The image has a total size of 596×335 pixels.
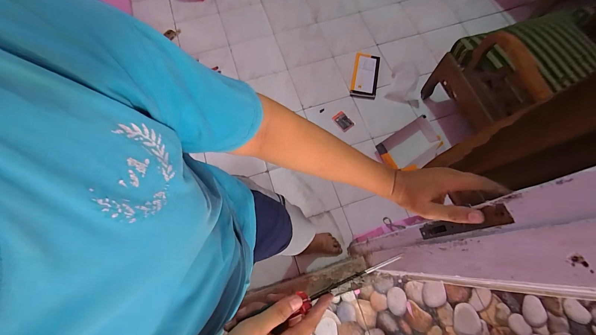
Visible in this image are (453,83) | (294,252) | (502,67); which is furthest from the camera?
(453,83)

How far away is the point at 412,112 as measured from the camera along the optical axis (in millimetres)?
1485

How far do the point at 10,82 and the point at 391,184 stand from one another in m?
0.412

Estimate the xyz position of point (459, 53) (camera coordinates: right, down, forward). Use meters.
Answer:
(0.723, -0.510, 1.199)

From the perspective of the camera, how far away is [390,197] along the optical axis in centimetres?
42.2

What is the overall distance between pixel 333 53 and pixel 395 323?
4.882 ft

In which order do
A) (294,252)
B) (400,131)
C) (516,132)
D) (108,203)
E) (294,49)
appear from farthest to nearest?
(294,49) > (400,131) > (294,252) > (516,132) > (108,203)

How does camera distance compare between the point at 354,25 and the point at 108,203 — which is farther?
the point at 354,25

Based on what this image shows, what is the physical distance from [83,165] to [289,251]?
27.20 inches

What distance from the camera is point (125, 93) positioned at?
7.22 inches

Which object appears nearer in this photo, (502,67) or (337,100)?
(502,67)

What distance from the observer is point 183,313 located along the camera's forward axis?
0.276 meters

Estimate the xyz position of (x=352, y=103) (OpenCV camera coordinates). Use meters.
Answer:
(0.326, -0.381, 1.590)

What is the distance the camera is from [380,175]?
0.416 meters

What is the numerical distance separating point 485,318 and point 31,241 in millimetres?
1166

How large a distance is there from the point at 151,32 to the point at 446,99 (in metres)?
1.570

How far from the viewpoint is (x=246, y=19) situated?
1.783 meters

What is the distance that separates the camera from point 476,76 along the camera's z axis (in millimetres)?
1169

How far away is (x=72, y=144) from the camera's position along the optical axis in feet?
0.521

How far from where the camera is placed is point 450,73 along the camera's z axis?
1.296m

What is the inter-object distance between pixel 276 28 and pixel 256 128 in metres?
1.688

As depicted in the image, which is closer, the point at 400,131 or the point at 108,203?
the point at 108,203

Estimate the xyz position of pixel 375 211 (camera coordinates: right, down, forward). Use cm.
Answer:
(37.7, 21.7, 130.7)
